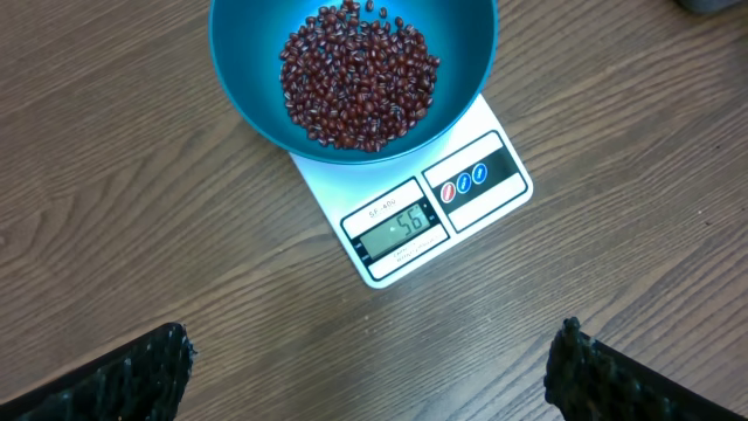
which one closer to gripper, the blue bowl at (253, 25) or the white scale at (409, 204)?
the white scale

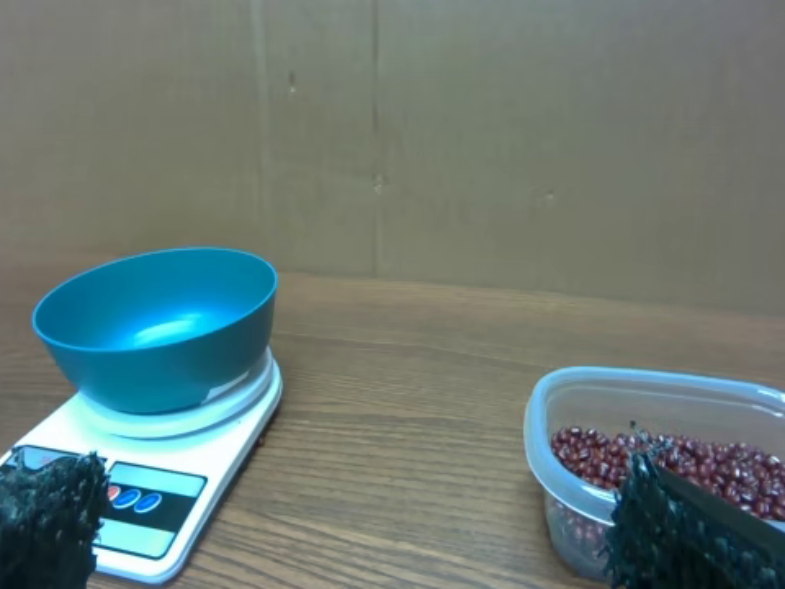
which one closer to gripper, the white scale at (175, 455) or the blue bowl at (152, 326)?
the white scale

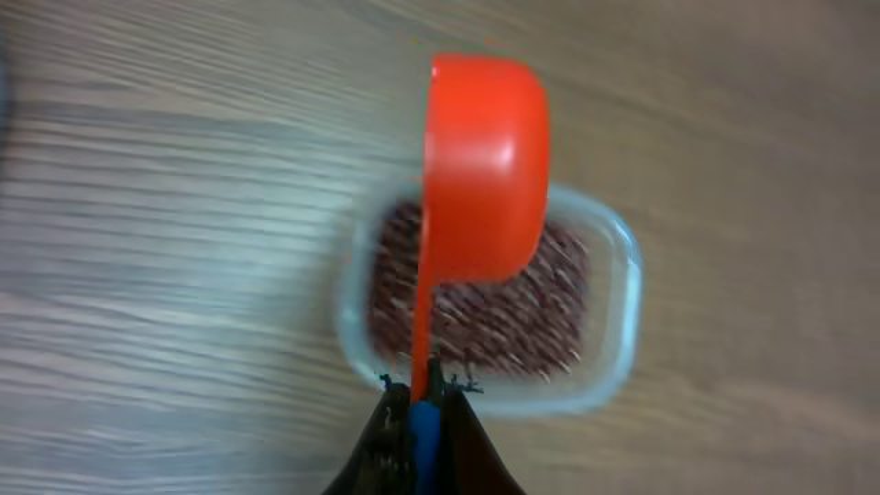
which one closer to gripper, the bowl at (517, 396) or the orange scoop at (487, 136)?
the orange scoop

